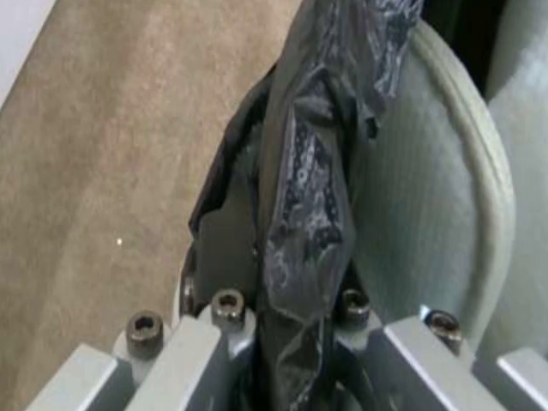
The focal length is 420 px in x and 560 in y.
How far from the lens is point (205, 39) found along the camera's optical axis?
2.352 ft

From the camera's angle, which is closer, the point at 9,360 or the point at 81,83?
the point at 9,360

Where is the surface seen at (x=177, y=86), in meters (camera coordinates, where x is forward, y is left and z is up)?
(0.660, 0.153, 0.143)

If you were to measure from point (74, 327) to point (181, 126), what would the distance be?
0.272 meters

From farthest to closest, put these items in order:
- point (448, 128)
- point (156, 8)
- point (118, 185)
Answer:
1. point (156, 8)
2. point (118, 185)
3. point (448, 128)

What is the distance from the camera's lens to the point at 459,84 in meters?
0.131

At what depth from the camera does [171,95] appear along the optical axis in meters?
0.648

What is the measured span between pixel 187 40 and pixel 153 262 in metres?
0.307

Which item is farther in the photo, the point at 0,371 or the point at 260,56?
the point at 260,56

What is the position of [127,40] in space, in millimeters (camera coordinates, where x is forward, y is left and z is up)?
(651, 234, 198)

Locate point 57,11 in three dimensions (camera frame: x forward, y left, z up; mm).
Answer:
(618, 335, 226)

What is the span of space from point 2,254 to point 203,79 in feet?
1.180

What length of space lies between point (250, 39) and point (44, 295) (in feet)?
1.562

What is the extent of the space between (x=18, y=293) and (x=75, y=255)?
0.072m

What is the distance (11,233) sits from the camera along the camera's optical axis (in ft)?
1.591

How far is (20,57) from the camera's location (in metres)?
0.546

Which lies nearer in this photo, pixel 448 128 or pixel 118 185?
pixel 448 128

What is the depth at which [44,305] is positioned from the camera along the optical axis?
0.472 meters

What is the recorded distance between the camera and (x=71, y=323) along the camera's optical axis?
0.477 meters

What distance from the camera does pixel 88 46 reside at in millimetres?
619

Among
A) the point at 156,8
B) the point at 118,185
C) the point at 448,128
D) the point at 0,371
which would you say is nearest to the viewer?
the point at 448,128

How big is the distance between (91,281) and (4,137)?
19.0cm

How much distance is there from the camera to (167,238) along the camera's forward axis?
0.564m
